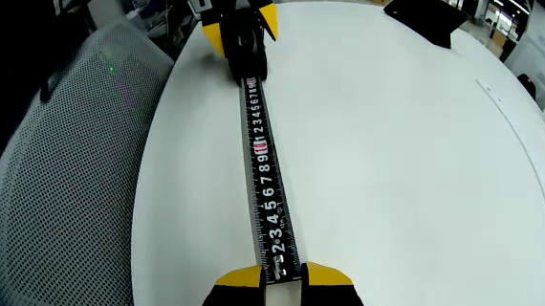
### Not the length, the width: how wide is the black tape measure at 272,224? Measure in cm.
2.5

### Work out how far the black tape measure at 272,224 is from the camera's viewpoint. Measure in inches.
5.2

